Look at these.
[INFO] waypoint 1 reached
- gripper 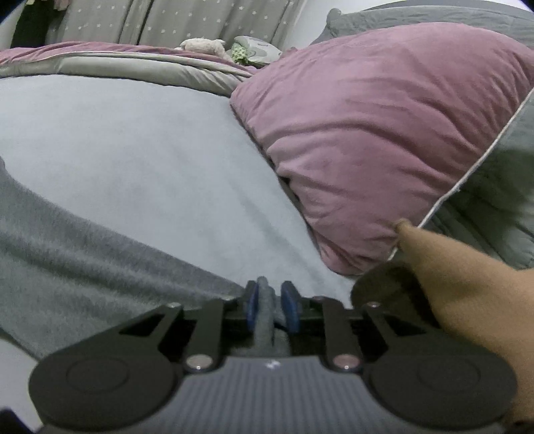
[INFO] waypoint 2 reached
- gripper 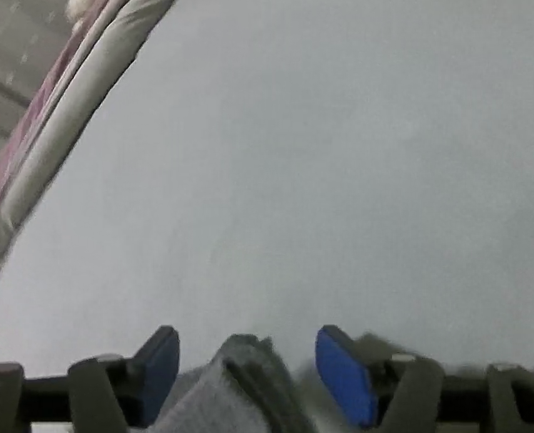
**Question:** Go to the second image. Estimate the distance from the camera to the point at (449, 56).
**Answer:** 17.4cm

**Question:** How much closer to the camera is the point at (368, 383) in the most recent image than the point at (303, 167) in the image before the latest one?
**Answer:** 15.8cm

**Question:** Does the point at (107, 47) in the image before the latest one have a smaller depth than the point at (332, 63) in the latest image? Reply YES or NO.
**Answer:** NO

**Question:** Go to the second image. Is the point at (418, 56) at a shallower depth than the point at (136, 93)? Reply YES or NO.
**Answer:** YES

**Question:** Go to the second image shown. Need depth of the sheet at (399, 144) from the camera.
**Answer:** 17.6cm

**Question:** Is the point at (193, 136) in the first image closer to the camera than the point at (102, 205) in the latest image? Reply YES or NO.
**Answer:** YES

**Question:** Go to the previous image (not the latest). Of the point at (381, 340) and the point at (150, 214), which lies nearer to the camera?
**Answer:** the point at (381, 340)

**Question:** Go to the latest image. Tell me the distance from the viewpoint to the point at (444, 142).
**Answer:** 15.8cm

